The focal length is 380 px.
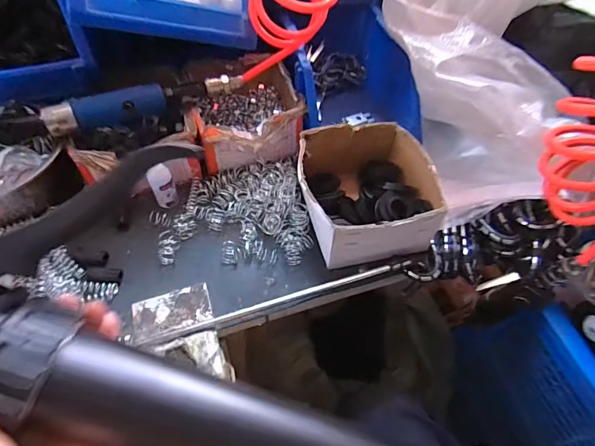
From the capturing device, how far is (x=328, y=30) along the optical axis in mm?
560

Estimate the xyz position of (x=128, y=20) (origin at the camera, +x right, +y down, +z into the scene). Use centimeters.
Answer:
(-17.5, -20.9, 39.6)

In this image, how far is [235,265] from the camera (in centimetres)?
42.5

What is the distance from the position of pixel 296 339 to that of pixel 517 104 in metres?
0.498

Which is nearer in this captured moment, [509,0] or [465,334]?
[509,0]

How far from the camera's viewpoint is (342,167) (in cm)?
49.8

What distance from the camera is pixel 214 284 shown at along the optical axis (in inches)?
16.40

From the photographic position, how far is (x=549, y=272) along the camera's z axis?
41.2cm

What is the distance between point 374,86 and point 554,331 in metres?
0.404

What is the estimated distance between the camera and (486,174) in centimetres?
45.8

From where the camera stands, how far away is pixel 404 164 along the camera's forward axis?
461 mm

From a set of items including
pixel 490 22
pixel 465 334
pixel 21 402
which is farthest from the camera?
pixel 465 334

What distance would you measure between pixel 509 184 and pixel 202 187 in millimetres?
361

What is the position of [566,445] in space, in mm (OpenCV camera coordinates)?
(362, 299, 512)

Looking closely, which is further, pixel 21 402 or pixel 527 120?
pixel 527 120

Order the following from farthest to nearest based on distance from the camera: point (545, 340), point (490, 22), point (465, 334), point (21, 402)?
point (465, 334) > point (545, 340) > point (490, 22) > point (21, 402)

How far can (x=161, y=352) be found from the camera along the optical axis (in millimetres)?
343

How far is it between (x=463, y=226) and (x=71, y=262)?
1.437 ft

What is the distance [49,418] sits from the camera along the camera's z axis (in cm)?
20.6

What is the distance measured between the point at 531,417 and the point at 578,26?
553 millimetres

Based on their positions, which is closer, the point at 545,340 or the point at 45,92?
the point at 45,92

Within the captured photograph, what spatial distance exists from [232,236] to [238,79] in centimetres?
19.8

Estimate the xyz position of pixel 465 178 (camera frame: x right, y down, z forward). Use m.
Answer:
(0.205, -0.055, 0.462)
